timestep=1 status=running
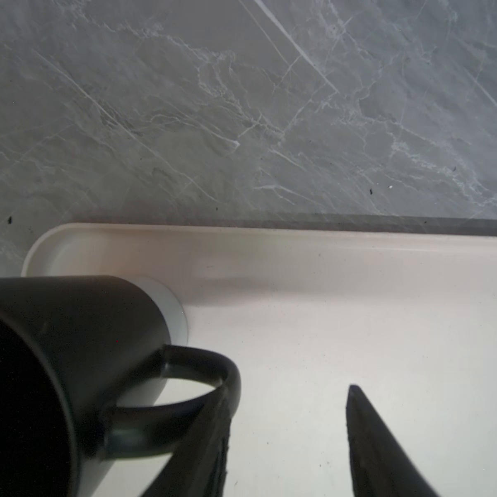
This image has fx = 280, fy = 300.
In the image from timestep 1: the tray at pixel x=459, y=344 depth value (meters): 0.169
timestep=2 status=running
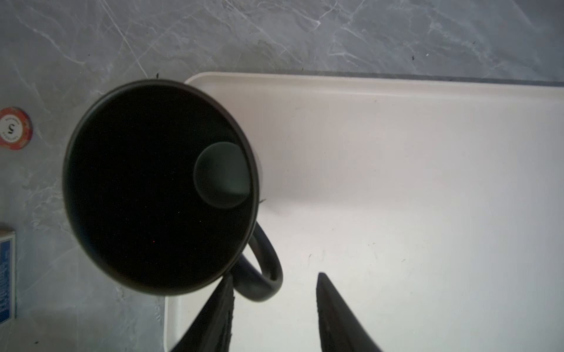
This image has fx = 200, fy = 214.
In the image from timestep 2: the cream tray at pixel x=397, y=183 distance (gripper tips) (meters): 0.146
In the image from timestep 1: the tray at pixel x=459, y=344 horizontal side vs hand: right
